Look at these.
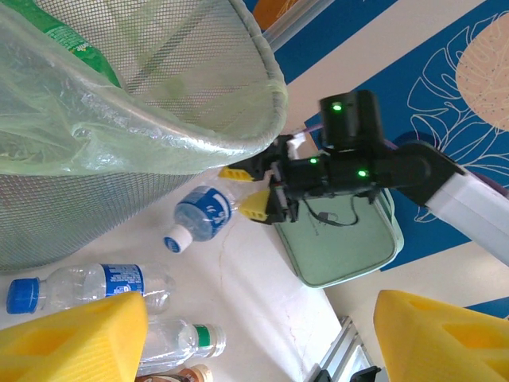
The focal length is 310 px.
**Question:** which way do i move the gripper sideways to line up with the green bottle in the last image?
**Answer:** left

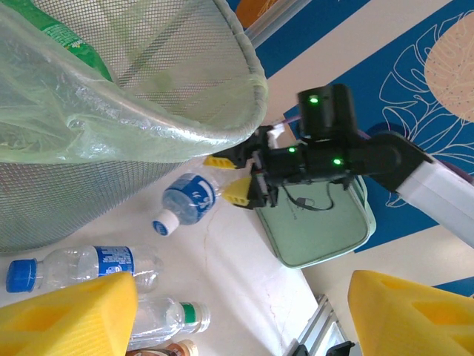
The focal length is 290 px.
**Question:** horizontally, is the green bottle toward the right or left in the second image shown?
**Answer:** left

